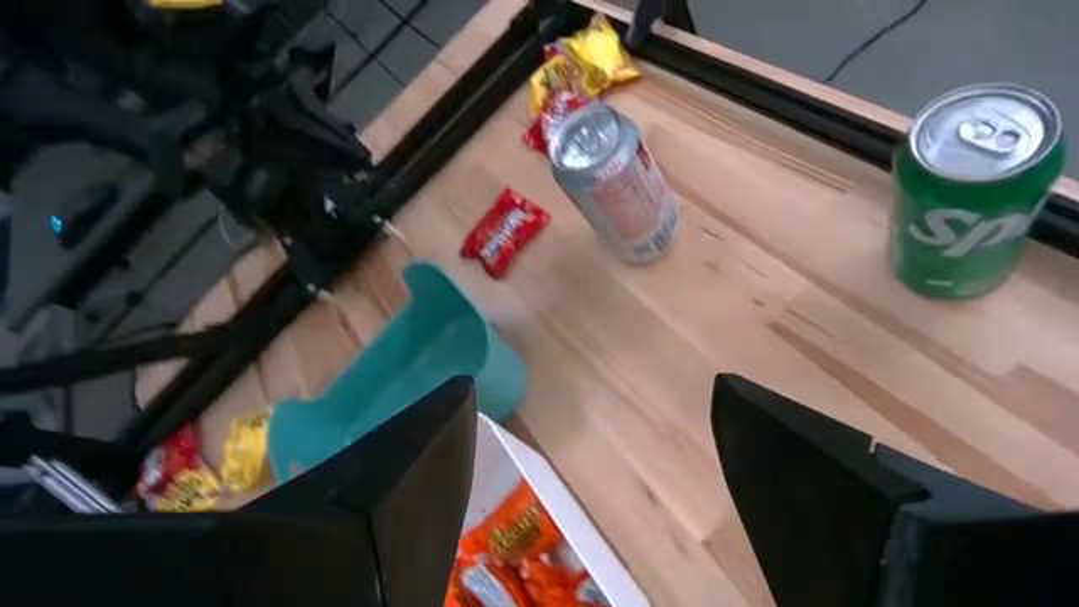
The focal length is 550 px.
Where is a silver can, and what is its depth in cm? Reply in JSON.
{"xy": [609, 176], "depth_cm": 35.8}
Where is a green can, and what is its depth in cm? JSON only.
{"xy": [980, 154], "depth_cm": 24.3}
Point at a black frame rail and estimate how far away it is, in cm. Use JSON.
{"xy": [223, 351], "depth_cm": 64.1}
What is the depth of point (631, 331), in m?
0.427
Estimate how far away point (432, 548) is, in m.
0.078
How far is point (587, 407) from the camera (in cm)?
41.8
